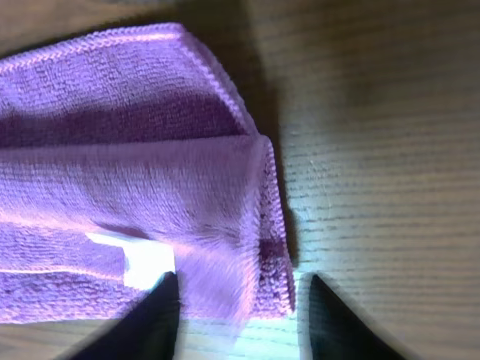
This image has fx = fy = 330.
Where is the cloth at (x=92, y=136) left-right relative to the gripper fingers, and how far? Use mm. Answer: 59 left
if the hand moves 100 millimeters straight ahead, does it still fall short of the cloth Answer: Nope
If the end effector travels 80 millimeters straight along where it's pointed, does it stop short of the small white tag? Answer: Nope
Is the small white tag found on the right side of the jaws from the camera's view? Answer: Nope
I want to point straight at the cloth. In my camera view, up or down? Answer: up
